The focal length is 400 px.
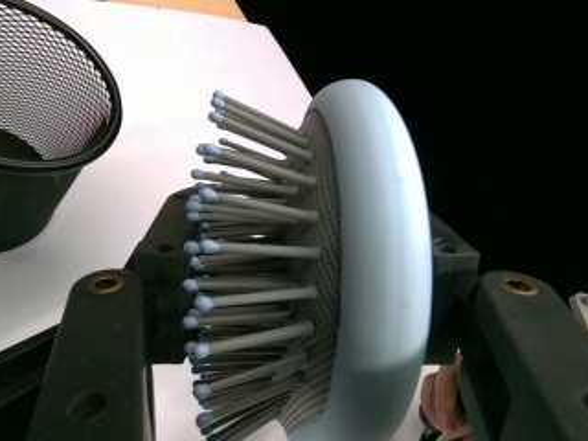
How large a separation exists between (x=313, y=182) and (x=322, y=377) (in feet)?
0.128

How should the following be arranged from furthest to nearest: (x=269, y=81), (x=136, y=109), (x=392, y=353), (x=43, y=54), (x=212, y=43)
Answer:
(x=269, y=81) → (x=212, y=43) → (x=136, y=109) → (x=43, y=54) → (x=392, y=353)

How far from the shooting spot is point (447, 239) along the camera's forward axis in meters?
0.091

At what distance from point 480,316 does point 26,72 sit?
22.8 centimetres

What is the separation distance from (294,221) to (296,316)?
20 mm

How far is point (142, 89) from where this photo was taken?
33.5 cm

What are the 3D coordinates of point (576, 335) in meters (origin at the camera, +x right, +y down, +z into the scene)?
(0.044, 0.018, 0.066)

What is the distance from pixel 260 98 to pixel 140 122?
0.174m

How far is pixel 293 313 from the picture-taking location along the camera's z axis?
0.084 m

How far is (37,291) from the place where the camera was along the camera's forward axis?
213 mm

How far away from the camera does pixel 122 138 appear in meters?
0.298

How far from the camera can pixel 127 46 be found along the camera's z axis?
0.344 meters

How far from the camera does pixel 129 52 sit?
343 mm

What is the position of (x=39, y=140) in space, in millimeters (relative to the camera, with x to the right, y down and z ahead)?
(-154, -48, 229)

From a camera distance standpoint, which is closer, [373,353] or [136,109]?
[373,353]

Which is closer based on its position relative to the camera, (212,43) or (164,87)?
(164,87)

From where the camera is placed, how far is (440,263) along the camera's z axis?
84 mm

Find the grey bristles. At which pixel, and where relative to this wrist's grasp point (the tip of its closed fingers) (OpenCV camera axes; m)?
(243,276), offset (-0.012, 0.010, -0.026)
